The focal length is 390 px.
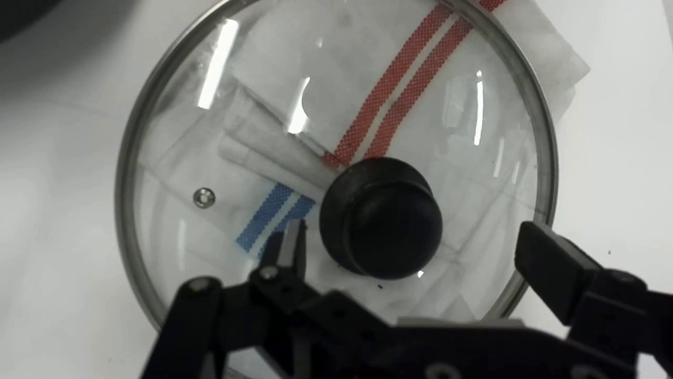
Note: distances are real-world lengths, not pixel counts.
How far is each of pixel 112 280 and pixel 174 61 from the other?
116 mm

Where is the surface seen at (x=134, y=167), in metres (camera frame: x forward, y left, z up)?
(0.194, 0.102, 0.012)

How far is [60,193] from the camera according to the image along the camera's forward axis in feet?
0.627

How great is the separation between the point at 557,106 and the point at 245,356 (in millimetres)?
231

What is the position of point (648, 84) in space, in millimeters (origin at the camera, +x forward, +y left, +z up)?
(303, -244, 83)

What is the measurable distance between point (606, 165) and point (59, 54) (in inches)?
14.14

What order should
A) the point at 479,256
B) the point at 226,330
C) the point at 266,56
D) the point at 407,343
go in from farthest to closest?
the point at 479,256
the point at 266,56
the point at 226,330
the point at 407,343

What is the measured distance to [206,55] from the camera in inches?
7.63

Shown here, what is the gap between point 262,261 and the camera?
124 millimetres

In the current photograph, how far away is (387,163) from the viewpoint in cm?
17.5

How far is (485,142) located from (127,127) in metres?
0.188

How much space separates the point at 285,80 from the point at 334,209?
65 millimetres

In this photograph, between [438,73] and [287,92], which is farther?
[438,73]

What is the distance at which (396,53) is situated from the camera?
0.649 feet

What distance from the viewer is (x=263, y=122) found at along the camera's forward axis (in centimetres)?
18.5

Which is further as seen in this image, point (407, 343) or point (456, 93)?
point (456, 93)

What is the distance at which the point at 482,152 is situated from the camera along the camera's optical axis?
217 mm

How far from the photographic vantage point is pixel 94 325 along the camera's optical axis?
198 millimetres

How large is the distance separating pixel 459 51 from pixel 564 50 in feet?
0.195

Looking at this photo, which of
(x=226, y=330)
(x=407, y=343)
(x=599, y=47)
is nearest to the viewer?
(x=407, y=343)

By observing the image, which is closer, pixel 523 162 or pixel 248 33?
pixel 248 33

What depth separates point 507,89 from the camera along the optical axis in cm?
21.8

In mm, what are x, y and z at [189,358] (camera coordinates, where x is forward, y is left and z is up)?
(83, 32, -36)
